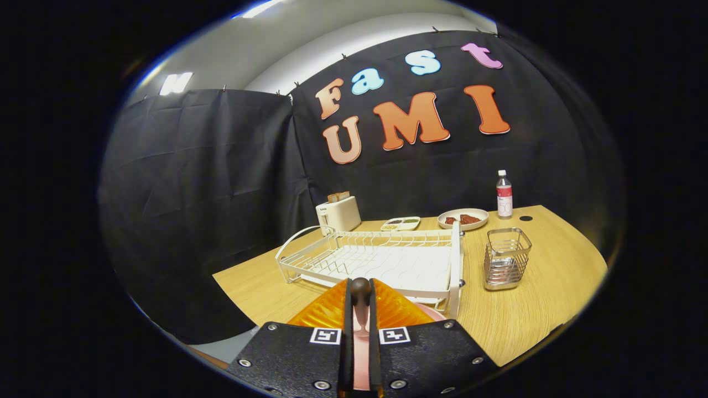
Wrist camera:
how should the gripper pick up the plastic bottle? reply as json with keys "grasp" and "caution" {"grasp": "close around the sides of the body and keep it upright", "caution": "don't squeeze too hard, the plastic could give"}
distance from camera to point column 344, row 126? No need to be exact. 0.97 meters.
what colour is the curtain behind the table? black
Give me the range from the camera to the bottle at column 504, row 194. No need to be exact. 0.47 meters.
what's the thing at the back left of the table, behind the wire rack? a toaster with bread in it
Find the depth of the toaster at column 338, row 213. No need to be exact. 0.70 meters.
